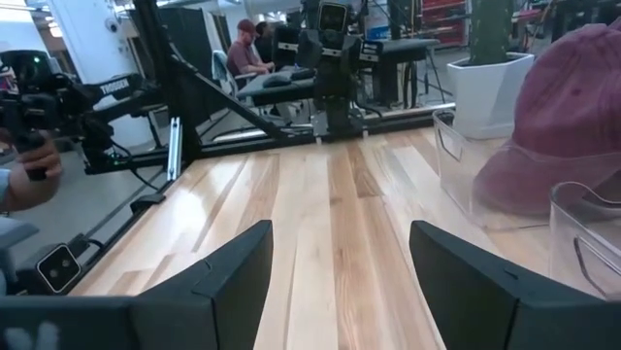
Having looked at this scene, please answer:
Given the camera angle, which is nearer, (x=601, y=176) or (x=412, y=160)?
(x=601, y=176)

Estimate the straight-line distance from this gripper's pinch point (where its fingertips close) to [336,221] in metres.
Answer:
0.32

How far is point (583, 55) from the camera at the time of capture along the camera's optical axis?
33.2 cm

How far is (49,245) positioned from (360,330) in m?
0.37

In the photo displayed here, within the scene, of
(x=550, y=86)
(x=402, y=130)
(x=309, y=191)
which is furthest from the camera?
(x=402, y=130)

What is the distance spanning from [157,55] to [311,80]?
13.11 inches

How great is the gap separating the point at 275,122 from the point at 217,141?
0.15 m

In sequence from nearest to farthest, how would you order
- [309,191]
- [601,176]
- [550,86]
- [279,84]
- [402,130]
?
1. [601,176]
2. [550,86]
3. [309,191]
4. [279,84]
5. [402,130]

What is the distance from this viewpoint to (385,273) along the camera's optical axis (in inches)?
12.78

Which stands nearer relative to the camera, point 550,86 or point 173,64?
point 550,86

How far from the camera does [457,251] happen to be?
80 mm

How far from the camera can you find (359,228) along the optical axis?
0.40 m

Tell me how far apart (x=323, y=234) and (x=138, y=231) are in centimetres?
29.4

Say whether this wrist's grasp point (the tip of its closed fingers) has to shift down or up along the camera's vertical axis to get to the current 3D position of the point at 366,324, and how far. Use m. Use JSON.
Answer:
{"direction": "down", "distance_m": 0.110}

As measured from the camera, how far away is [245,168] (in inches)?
25.79

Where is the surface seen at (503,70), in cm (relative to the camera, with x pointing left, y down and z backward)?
(-32.7, -18.1, -53.5)

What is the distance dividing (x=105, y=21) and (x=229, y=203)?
3922mm

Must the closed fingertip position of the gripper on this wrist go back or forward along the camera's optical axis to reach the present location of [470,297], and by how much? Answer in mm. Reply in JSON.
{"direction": "back", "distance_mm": 37}

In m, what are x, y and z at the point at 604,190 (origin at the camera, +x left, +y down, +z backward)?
(-0.304, 0.014, -0.324)

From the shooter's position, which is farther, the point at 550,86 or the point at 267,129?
the point at 267,129

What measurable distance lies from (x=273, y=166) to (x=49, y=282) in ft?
1.28

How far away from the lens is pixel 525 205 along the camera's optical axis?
0.36 meters

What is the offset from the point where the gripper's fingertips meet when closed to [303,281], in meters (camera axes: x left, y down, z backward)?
(0.020, 0.092, -0.223)

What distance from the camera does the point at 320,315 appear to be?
29.0 centimetres

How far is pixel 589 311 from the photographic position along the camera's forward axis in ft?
0.15

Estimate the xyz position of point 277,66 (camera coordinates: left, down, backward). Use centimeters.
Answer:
(5.8, -18.7, -53.6)

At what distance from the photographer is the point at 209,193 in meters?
0.57
